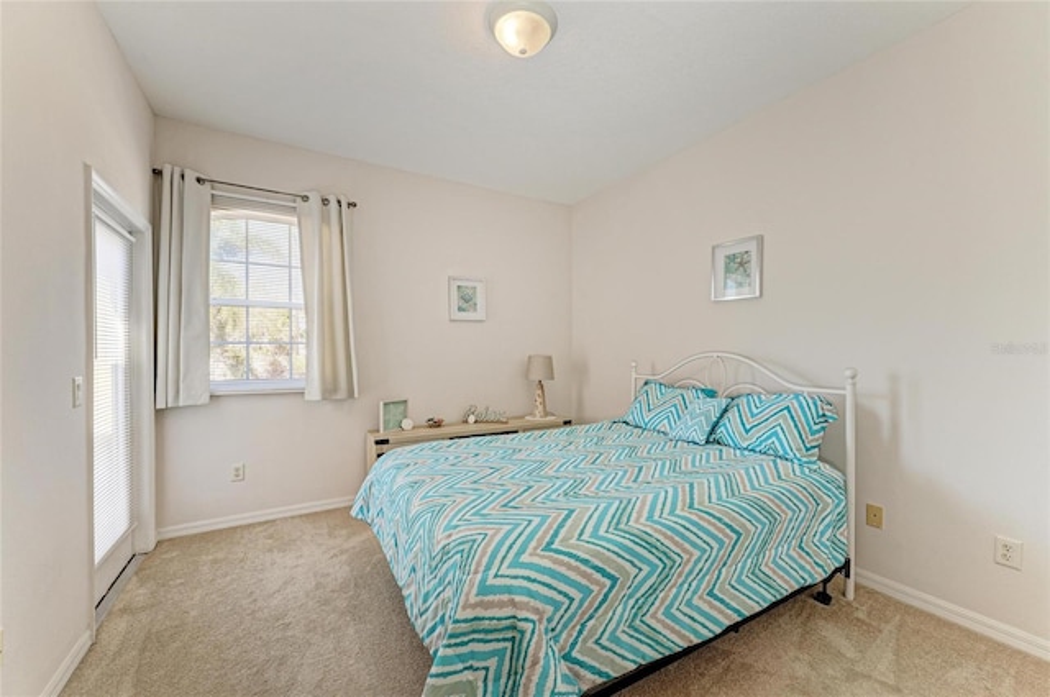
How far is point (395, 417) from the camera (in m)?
3.410
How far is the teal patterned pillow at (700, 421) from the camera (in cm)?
249.0
